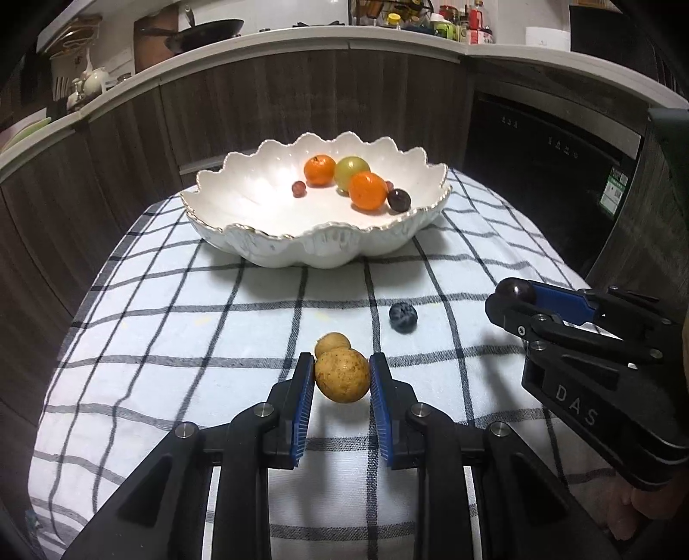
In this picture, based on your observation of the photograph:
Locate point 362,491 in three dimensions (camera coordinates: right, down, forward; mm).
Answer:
(11, 105, 112)

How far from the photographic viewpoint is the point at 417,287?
0.22 metres

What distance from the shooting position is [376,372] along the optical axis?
10.4 cm

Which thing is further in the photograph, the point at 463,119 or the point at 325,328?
the point at 463,119

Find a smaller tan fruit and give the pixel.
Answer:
(332,343)

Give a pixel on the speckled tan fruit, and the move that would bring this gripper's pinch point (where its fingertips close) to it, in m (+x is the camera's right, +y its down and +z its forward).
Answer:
(342, 375), offset (0.001, 0.000, -0.022)

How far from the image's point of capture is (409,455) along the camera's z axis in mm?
63

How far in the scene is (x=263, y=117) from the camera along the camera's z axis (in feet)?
2.13

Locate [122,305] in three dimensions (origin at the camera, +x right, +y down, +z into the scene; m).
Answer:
(-0.229, 0.012, 0.207)

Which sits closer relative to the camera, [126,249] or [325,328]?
[325,328]

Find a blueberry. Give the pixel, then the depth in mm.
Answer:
[403, 317], 184 mm

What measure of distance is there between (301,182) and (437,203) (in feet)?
0.64

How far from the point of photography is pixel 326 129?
706 millimetres

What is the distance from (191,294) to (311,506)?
0.20 metres

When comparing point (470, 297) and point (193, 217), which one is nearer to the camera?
point (193, 217)

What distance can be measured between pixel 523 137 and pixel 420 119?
358 mm

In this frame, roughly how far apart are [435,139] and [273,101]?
539mm

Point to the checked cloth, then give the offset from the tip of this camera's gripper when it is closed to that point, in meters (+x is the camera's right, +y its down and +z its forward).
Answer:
(172, 328), offset (-0.143, -0.005, 0.061)

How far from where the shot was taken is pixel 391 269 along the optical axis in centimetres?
23.7

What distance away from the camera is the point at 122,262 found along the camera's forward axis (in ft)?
0.83

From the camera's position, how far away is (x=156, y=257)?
0.26m

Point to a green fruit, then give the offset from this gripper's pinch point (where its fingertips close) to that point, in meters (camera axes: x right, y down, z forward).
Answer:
[352, 169], offset (0.014, -0.187, 0.170)
